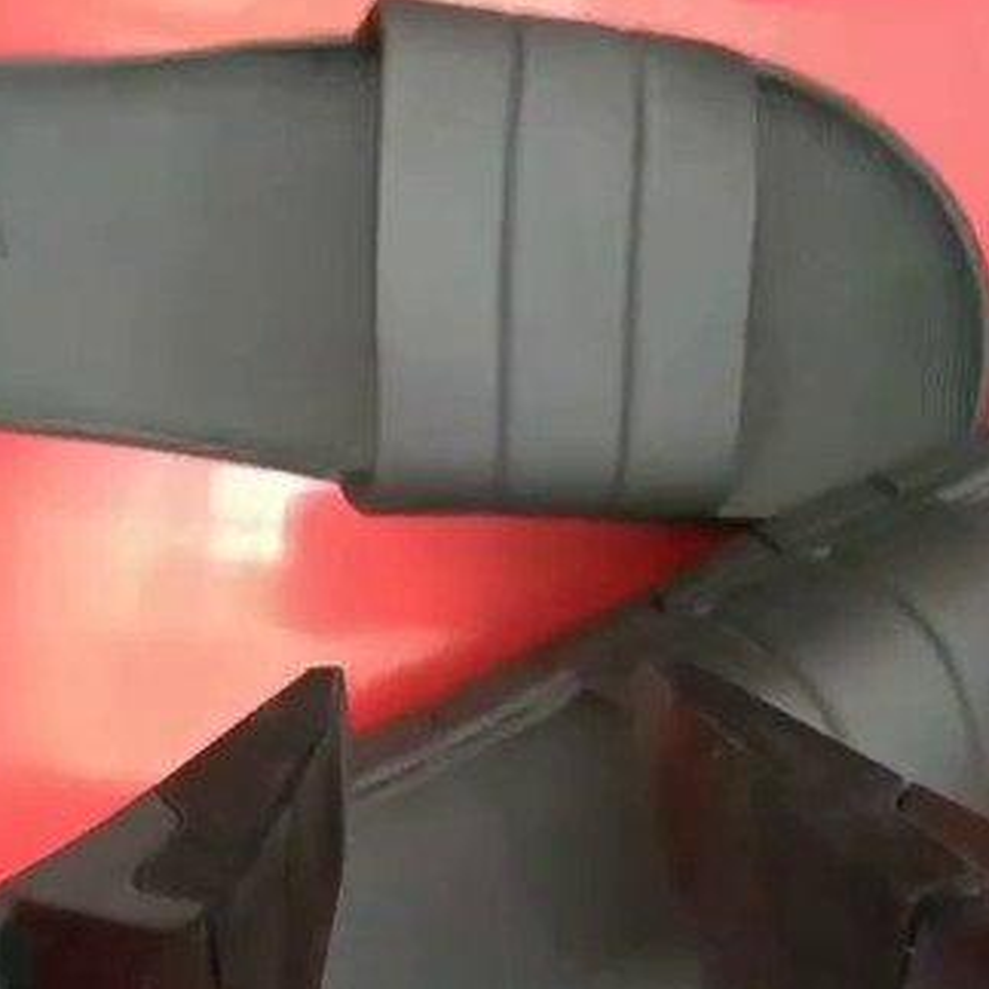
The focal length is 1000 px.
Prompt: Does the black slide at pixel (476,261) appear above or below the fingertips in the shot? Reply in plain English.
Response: The black slide at pixel (476,261) appears above the fingertips in the shot.

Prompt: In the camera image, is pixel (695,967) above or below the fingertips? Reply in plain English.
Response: In the camera image, pixel (695,967) is below the fingertips.

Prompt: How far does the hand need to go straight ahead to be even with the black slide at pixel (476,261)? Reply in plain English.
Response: The remaining forward travel before the fingers are even with the black slide at pixel (476,261) is 3 inches.

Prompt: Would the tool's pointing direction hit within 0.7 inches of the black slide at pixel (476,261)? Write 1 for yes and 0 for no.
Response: 0

